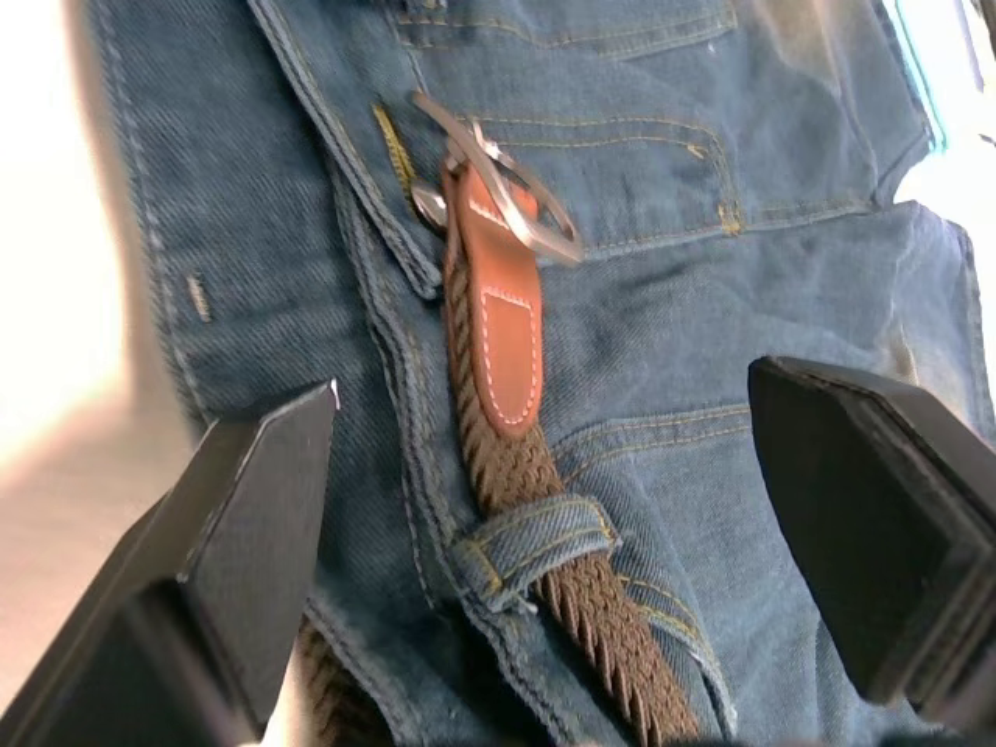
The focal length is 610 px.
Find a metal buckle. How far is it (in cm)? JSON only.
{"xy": [469, 143], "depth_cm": 13.4}
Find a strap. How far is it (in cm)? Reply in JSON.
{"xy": [506, 455], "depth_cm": 12.3}
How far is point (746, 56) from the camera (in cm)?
26.7
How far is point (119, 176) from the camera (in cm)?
10.6
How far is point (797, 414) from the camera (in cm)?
8.4
